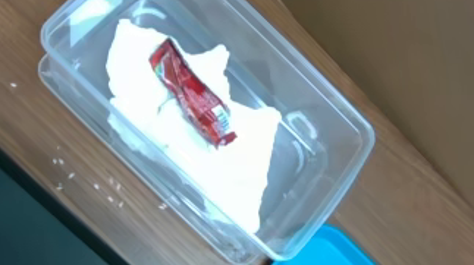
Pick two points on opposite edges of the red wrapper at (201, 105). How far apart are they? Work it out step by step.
Actual span ≈ 13.4 cm
Opposite edges: (155, 51), (231, 140)
Span in the image = √((231 - 155)² + (140 - 51)²) = 117 px
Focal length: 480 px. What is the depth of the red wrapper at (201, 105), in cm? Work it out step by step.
Depth = focal length × actual span / span in the image = 480 × 13.4 / 117 = 55.0 cm
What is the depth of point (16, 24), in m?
0.52
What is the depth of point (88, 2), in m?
0.46
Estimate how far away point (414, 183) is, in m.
0.65
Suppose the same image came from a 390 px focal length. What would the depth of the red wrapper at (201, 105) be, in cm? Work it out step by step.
Depth = focal length × actual span / span in the image = 390 × 13.4 / 117 = 44.7 cm
